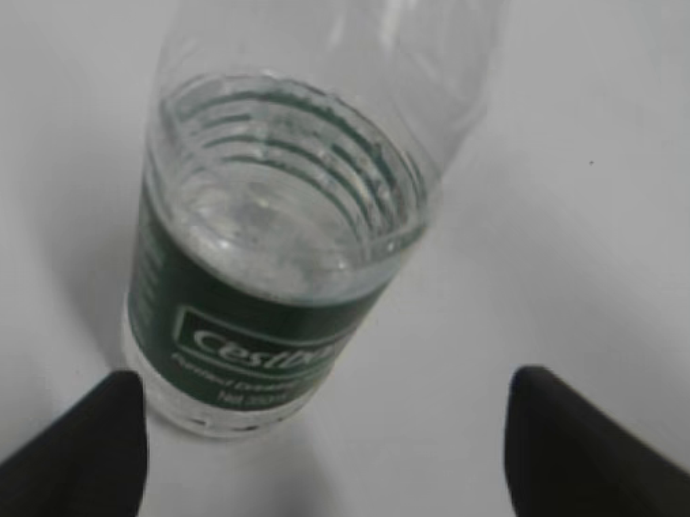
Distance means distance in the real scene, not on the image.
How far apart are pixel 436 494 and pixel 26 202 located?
5.12 inches

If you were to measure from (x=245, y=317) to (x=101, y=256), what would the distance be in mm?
70

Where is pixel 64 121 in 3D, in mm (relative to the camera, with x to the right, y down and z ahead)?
(-80, -39, 186)

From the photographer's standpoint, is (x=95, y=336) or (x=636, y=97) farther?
(x=636, y=97)

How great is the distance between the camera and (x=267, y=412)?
152 mm

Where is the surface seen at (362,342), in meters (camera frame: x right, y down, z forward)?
(0.005, 0.024, 0.194)

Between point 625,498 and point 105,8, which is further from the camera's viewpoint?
point 105,8

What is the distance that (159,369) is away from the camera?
0.142 meters

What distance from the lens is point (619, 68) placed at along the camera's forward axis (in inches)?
13.91

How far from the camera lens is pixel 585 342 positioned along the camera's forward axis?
9.25 inches

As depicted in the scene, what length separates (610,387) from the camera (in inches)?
9.01

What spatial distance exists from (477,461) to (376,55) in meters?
0.162

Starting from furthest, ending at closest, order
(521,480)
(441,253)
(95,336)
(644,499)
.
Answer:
(441,253), (95,336), (521,480), (644,499)

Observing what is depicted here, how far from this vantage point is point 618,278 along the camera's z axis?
0.858 feet

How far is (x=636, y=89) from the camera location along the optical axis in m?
0.349

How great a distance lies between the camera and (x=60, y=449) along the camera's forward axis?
0.090m

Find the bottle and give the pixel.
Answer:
[287,271]
